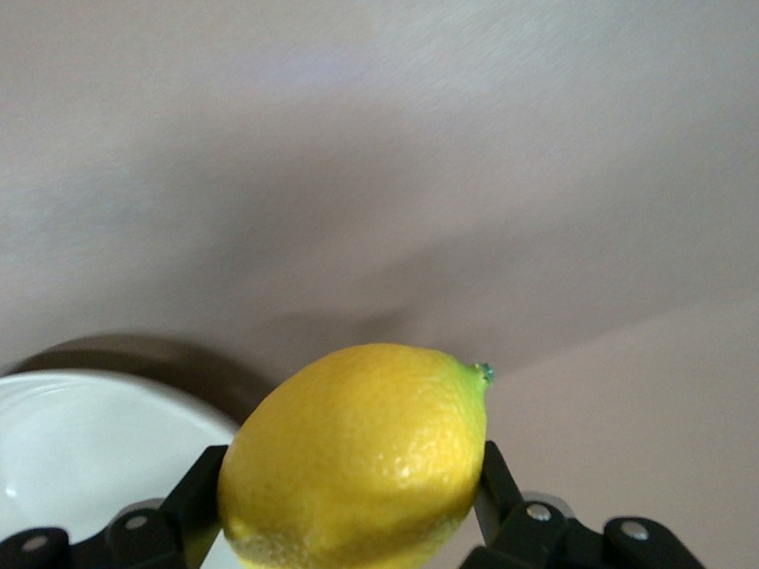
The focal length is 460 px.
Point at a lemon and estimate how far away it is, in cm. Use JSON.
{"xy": [351, 468], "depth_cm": 11.2}
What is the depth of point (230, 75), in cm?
17.5
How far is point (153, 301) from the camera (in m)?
0.21
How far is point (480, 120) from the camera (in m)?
0.18
